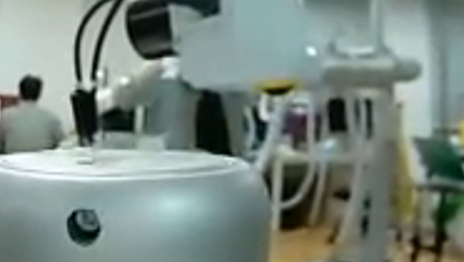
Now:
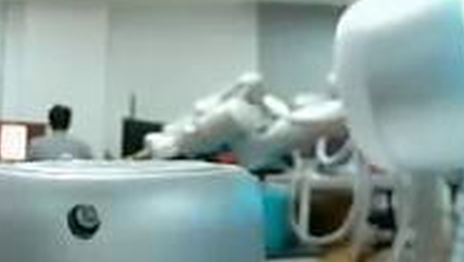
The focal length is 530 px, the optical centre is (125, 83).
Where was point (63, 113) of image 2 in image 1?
[33, 83]
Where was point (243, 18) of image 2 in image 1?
out of view
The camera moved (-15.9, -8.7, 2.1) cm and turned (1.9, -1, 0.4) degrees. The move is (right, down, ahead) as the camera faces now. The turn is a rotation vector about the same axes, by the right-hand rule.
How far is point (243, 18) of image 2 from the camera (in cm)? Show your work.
Same point in image 1: out of view, so can't triangulate
Depth by eye ~ 496.2 cm
